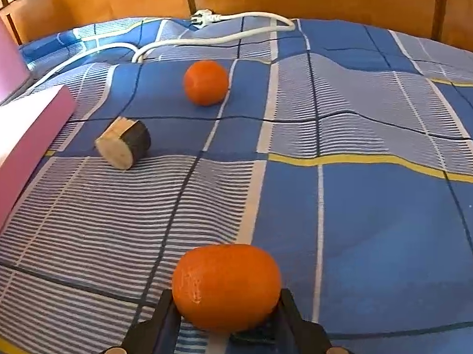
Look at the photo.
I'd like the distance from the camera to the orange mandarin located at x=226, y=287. The orange mandarin located at x=226, y=287 sits about 9.8 centimeters away.
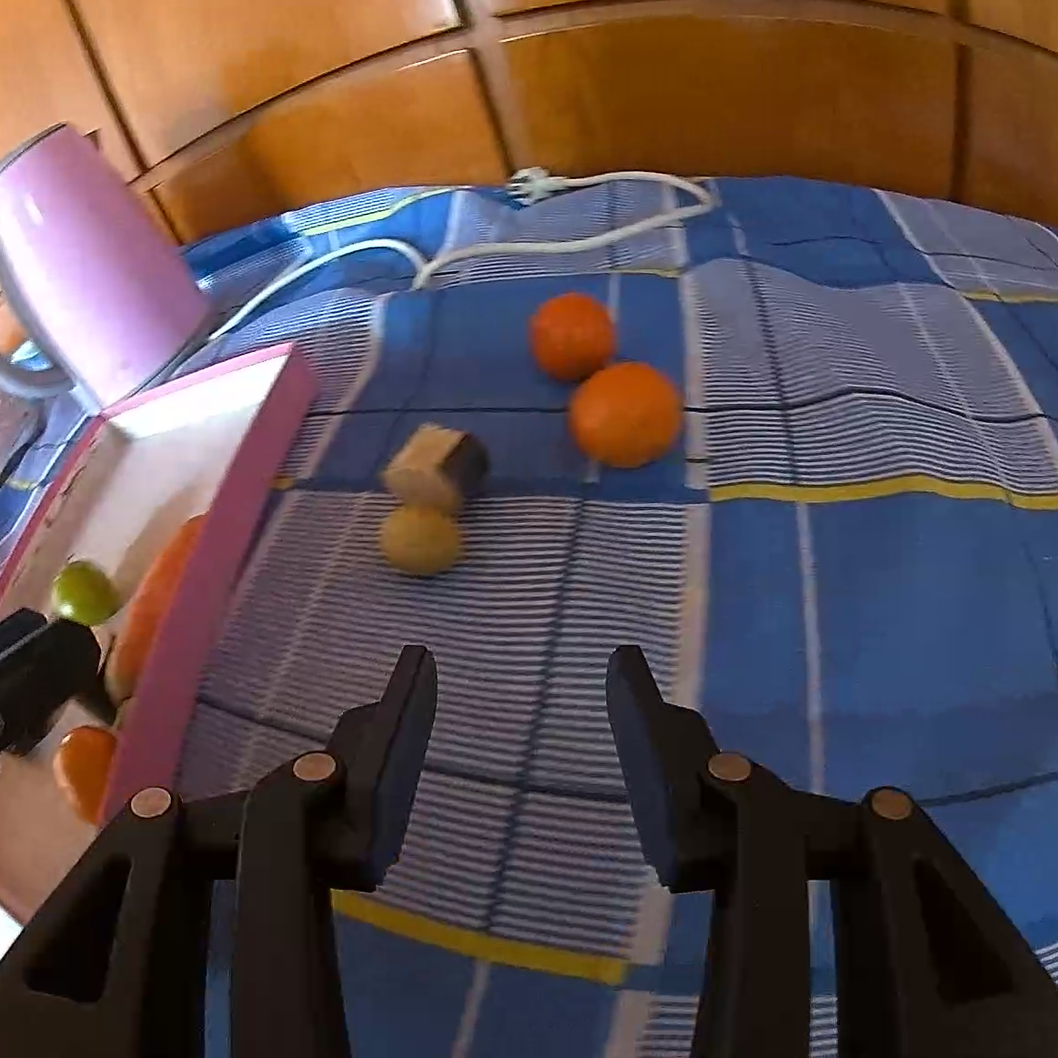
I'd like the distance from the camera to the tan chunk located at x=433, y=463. The tan chunk located at x=433, y=463 sits about 19.3 centimeters away.
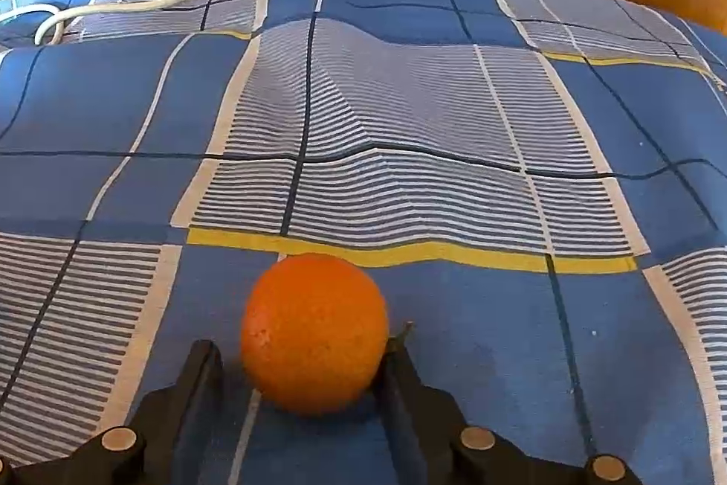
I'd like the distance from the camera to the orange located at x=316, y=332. The orange located at x=316, y=332 sits about 9.9 centimeters away.
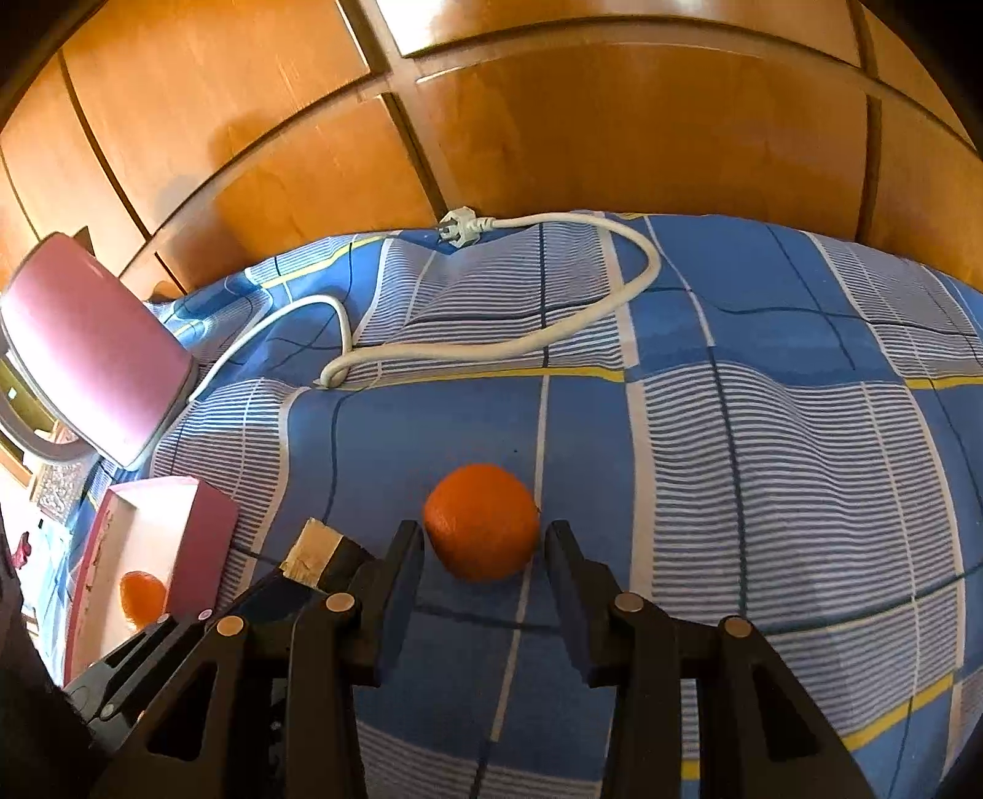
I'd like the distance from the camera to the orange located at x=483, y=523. The orange located at x=483, y=523 sits about 10.8 centimeters away.
